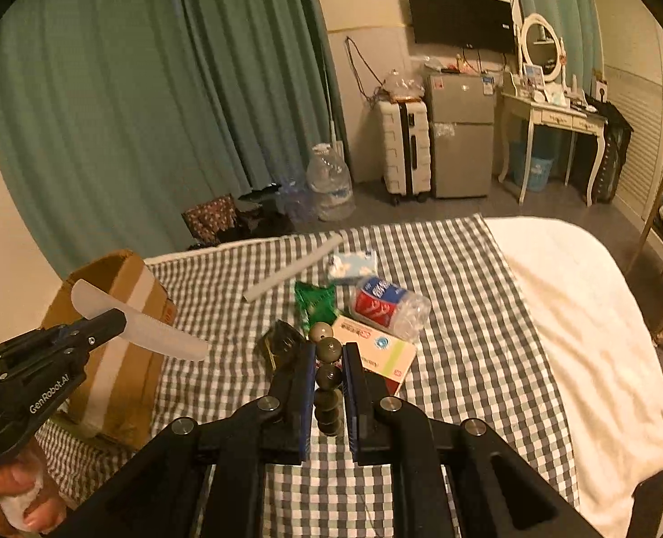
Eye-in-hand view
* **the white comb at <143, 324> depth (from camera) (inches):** 6.9
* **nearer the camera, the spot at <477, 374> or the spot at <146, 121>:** spot at <477, 374>
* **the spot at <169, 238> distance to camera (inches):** 50.6
